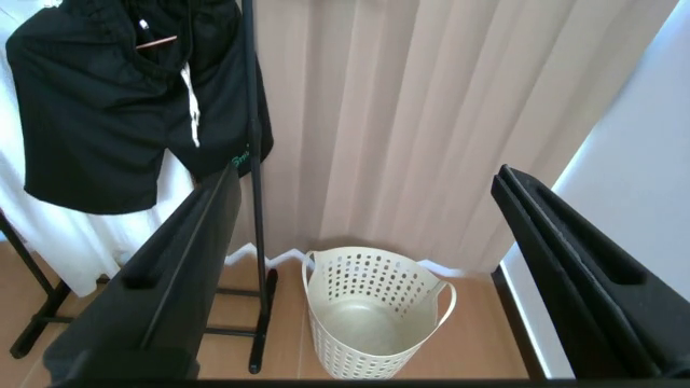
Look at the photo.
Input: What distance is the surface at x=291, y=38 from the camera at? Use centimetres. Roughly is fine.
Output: 92 cm
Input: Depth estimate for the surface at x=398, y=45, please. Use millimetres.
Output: 899 mm
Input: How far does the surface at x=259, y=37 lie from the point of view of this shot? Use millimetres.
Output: 893 mm
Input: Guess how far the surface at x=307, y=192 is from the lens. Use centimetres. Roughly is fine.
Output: 127 cm
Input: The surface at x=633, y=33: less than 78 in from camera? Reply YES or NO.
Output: YES
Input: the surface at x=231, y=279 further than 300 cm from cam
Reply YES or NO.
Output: NO
